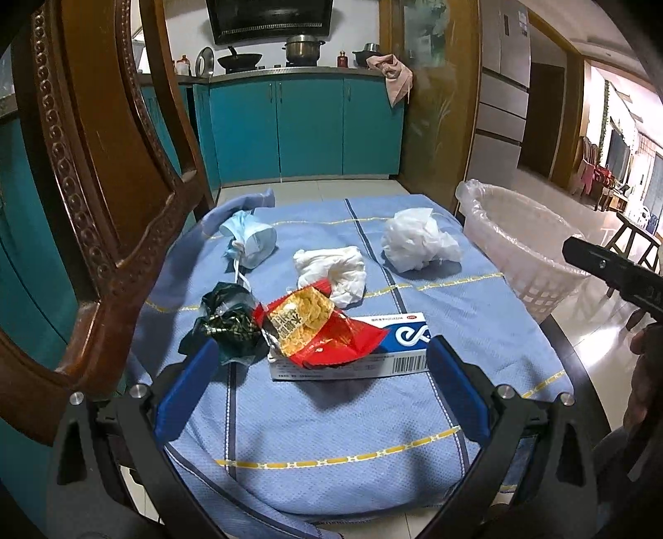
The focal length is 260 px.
I need the depth offset of the blue face mask at (251, 241) relative to the white tissue wad at (332, 270), please.
[A] 18.4 cm
[B] 4.1 cm
[C] 8.7 cm
[D] 38.9 cm
B
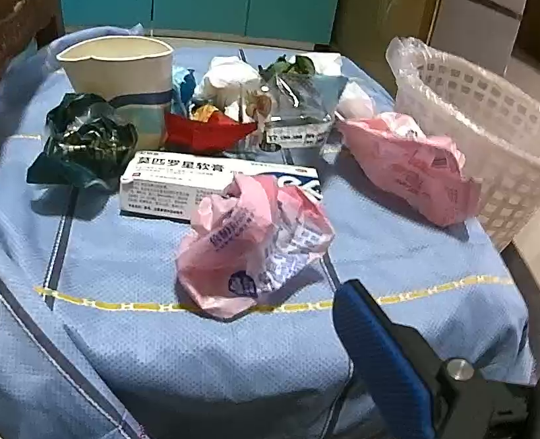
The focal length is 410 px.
I need the depth offset of the cloth-covered tabletop at (114, 273) relative to the point at (35, 328), please.
[A] 5.0 cm
[B] 2.7 cm
A
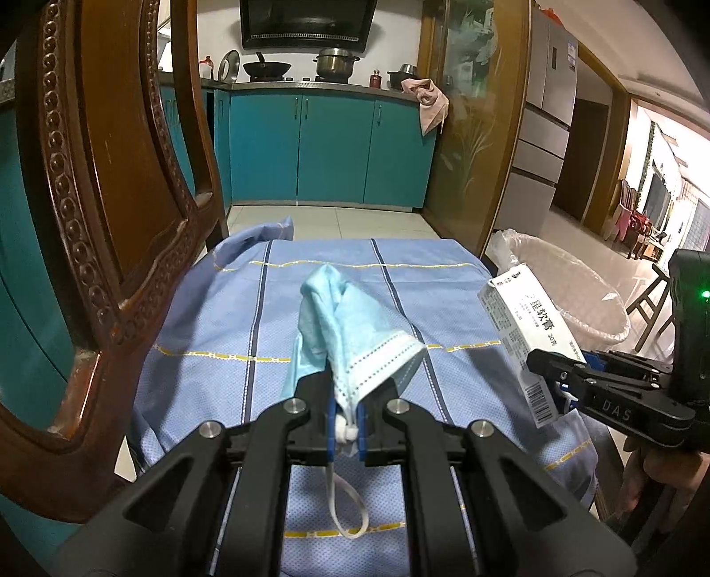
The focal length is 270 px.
I need the depth offset of the point at (394, 181) relative to the point at (268, 420), please.
[A] 55.1 cm
[B] 32.5 cm
[C] 93.3 cm
[D] 158.1 cm
D
